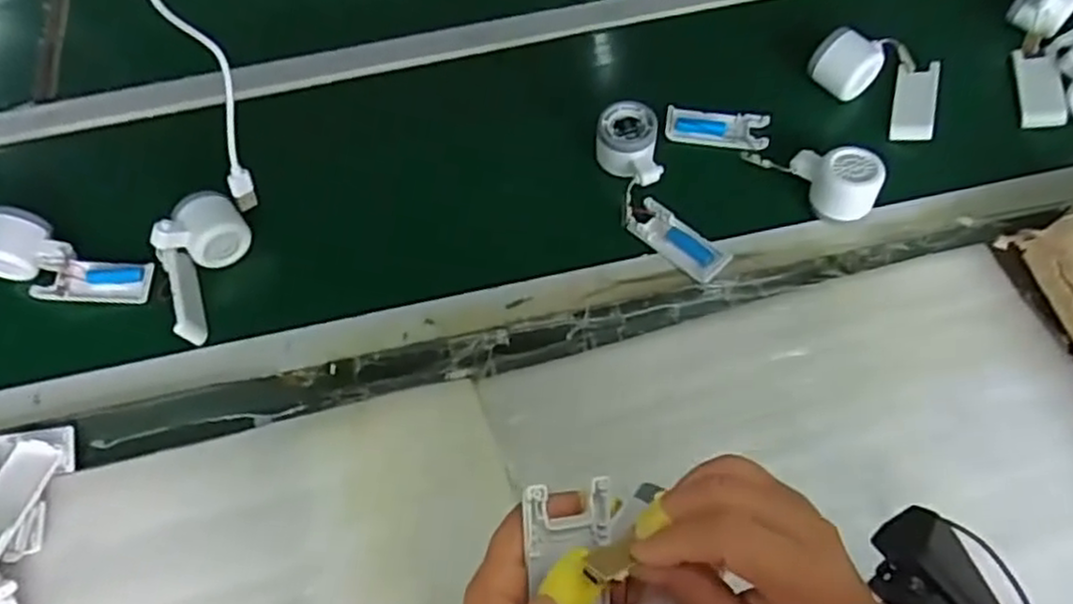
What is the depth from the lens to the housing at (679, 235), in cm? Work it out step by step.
Opposite edges: (630, 217), (714, 278)
Real span across the line of sight ≈ 9.9 cm
Span in pixels = √((714 − 630)² + (278 − 217)²) = 104 px
Focal length ≈ 720 px
Depth = focal length × real span / span in pixels = 720 × 9.9 / 104 = 68.5 cm
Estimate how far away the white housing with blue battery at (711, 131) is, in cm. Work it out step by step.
Opposite edges: (665, 128), (769, 138)
Real span across the line of sight ≈ 10.9 cm
Span in pixels = √((769 − 665)² + (138 − 128)²) = 104 px
Depth = focal length × real span / span in pixels = 720 × 10.9 / 104 = 75.5 cm
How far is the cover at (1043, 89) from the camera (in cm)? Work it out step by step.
Opposite edges: (1020, 49), (1031, 129)
Real span across the line of sight ≈ 8.4 cm
Span in pixels = √((1031 − 1020)² + (129 − 49)²) = 81 px
Depth = focal length × real span / span in pixels = 720 × 8.4 / 81 = 74.7 cm
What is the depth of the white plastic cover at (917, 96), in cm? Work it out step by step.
Opposite edges: (932, 61), (924, 141)
Real span across the line of sight ≈ 8.5 cm
Span in pixels = √((932 − 924)² + (141 − 61)²) = 80 px
Depth = focal length × real span / span in pixels = 720 × 8.5 / 80 = 76.5 cm
